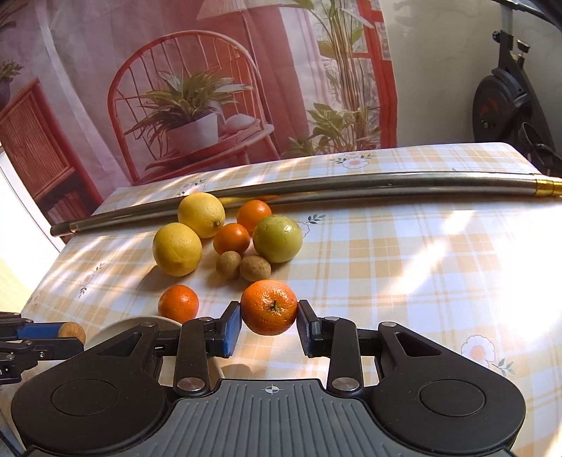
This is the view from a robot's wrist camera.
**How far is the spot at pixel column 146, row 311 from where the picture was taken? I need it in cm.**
25.9 centimeters

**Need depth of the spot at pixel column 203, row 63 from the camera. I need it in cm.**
53.4 centimeters

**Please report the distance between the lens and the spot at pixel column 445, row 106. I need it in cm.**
96.0 centimeters

